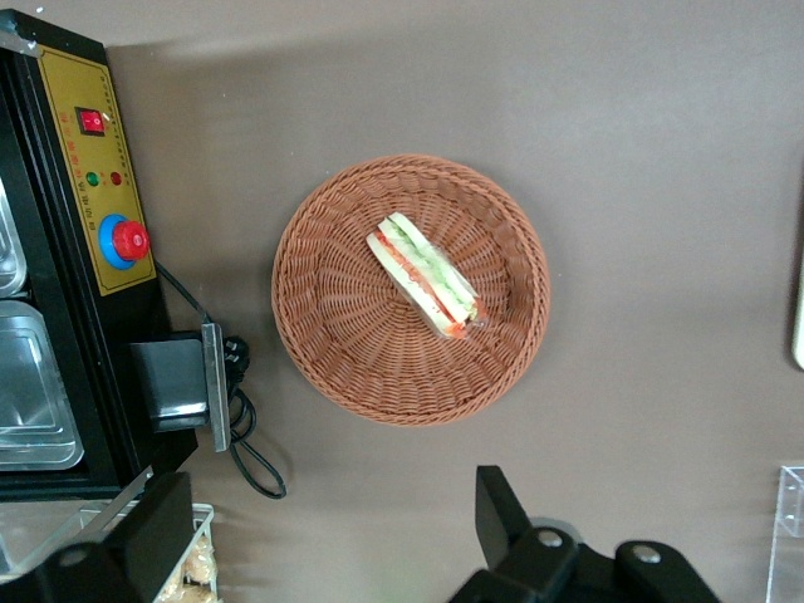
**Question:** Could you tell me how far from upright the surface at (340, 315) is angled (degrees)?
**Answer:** approximately 88 degrees

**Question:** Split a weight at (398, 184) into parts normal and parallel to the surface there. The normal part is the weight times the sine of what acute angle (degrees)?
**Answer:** approximately 35 degrees

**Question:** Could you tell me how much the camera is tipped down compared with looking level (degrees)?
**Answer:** approximately 74 degrees

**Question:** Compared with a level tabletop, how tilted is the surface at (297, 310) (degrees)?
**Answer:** approximately 57 degrees

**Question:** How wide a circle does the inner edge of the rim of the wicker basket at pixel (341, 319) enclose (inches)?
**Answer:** approximately 10.7 inches

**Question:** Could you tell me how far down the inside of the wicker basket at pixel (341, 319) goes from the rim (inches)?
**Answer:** approximately 1.7 inches

